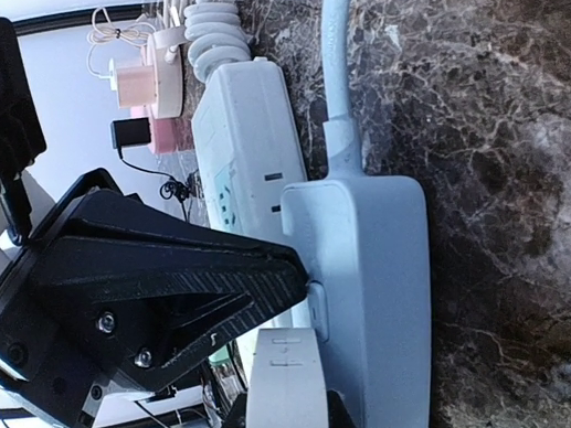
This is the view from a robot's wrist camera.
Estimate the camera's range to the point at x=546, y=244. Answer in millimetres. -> The point at x=546, y=244 sits about 68mm away.
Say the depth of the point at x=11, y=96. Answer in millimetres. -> That's 89mm.
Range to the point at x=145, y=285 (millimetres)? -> Close to 100mm.
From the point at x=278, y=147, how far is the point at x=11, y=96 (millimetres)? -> Best guess: 103mm.
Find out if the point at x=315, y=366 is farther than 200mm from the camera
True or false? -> false
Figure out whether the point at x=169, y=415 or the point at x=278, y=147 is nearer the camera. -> The point at x=278, y=147, it seems.
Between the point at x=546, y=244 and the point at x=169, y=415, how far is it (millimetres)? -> Looks like 1007mm.
